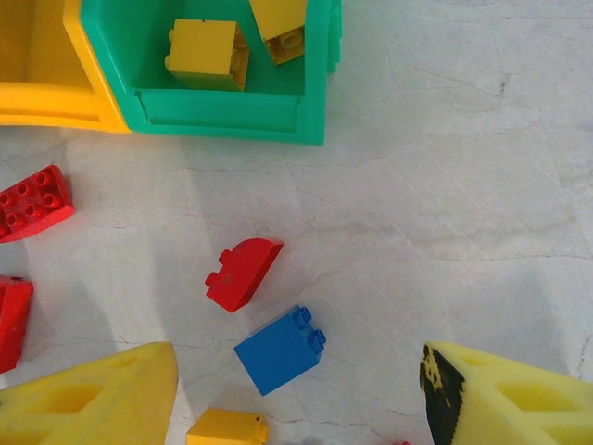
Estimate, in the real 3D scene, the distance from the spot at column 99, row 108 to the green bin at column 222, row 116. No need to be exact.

8 centimetres

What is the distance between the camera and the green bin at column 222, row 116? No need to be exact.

21 centimetres

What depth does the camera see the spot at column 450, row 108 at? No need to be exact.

22 centimetres

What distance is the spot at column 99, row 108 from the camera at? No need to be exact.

22 centimetres

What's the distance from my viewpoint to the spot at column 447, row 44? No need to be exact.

22 centimetres

